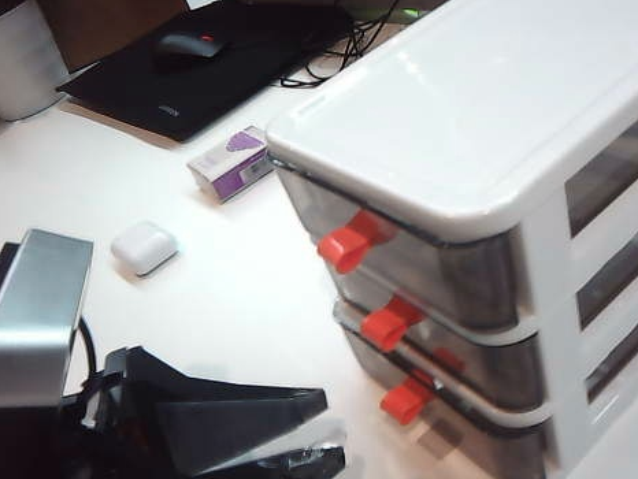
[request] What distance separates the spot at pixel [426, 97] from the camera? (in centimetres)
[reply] It's roughly 25.5 centimetres from the lens.
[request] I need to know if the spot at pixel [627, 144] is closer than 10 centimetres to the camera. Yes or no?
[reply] no
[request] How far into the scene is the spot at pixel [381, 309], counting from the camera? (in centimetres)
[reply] It's about 27.9 centimetres away.
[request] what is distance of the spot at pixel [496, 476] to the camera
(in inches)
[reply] Depth: 11.0 inches.
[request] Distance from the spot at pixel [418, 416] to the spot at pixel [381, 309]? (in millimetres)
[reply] They're about 80 millimetres apart.
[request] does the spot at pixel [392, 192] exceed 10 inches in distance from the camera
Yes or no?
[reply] no
